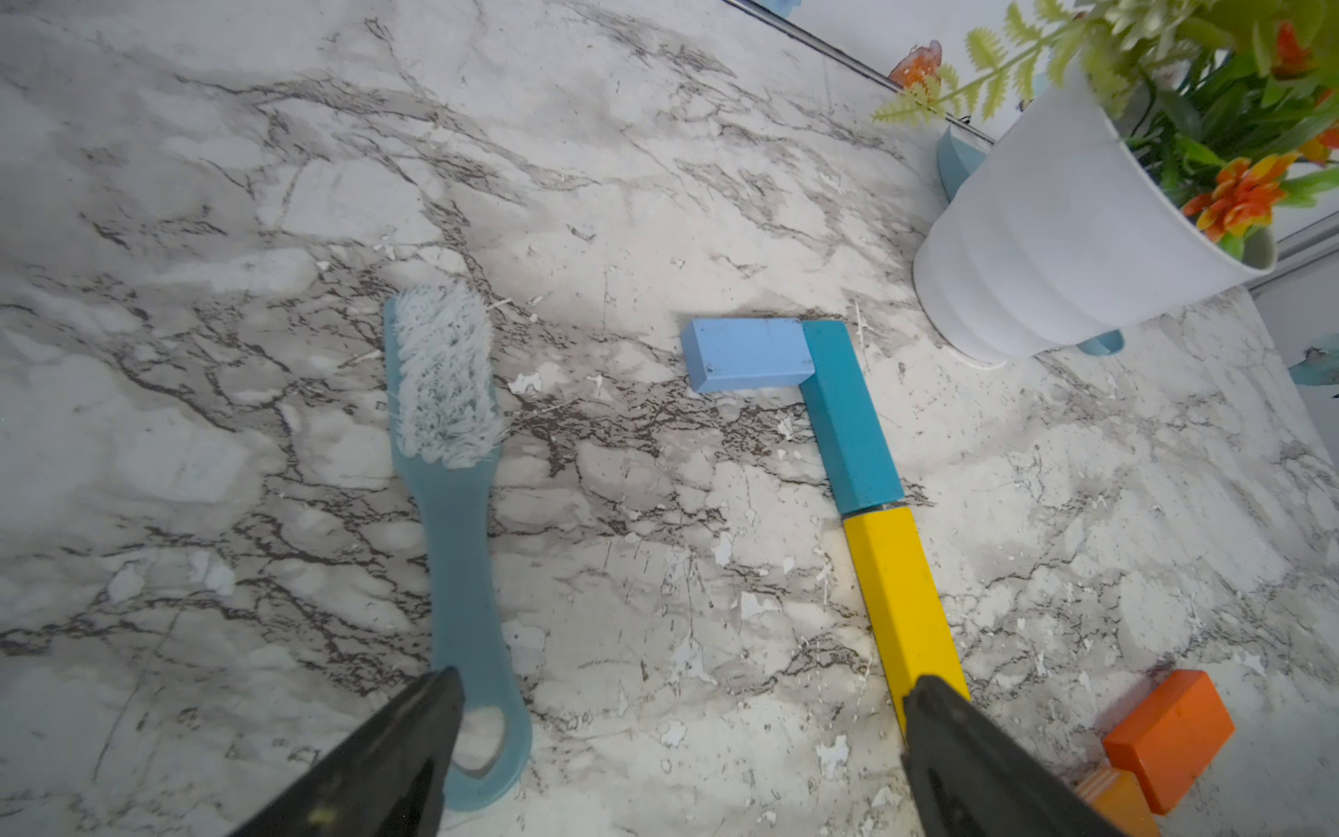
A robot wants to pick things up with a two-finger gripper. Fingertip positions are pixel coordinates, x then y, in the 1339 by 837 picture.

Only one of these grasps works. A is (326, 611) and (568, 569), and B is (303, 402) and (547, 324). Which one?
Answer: B

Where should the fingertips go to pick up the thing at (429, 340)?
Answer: [[303, 437], [561, 403]]

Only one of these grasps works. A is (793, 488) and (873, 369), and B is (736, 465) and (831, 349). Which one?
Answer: A

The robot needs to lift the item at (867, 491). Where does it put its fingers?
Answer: [[796, 481], [871, 374]]

